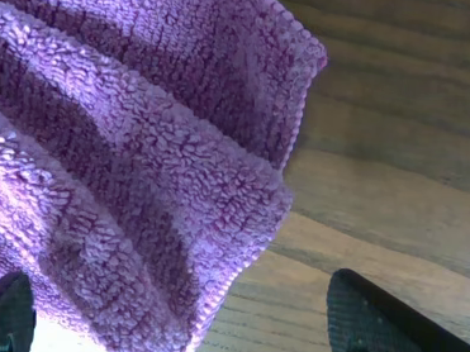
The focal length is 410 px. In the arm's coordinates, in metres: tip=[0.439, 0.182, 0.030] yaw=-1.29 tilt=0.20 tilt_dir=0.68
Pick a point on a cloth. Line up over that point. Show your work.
Cloth: pixel (28, 115)
Going straight down, the gripper lands at: (178, 271)
Error right in the picture: about -0.041 m
Error up in the picture: about 0.040 m
Picture right, in the arm's axes = (cos(yaw), sin(yaw)) = (cos(-1.29), sin(-1.29)) = (0.277, -0.961)
Picture up, in the arm's axes = (-sin(yaw), cos(yaw)) = (0.961, 0.277)
Move = error right * picture right + error up * picture up = -0.041 * (0.277, -0.961) + 0.040 * (0.961, 0.277) = (0.027, 0.050) m
Target = tip + move = (0.439, 0.182) + (0.027, 0.050) = (0.466, 0.232) m
Length of the move = sqrt(0.027^2 + 0.050^2) = 0.057 m
Lined up before the move (within 0.02 m)? 0.057 >= 0.02, so no
